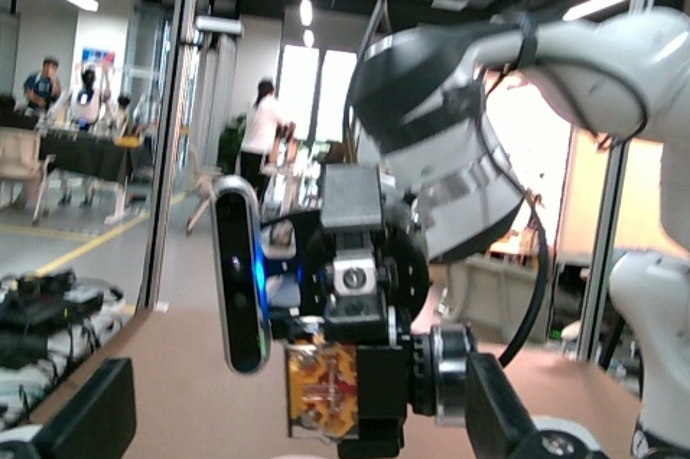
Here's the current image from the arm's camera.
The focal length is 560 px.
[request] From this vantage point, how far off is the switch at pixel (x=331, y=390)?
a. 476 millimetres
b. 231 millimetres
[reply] b
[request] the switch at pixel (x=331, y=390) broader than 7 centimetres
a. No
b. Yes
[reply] a
